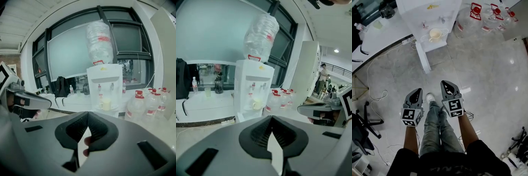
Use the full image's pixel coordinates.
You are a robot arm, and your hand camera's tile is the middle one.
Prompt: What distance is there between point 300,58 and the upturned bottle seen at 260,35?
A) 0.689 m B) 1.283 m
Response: B

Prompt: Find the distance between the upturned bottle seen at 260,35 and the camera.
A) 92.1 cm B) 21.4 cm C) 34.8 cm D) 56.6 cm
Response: C

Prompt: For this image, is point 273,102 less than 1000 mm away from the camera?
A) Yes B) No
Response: A

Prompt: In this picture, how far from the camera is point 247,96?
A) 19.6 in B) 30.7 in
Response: A

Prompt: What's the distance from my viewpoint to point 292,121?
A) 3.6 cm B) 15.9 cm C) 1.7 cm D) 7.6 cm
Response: D

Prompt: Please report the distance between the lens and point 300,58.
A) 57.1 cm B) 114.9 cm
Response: B

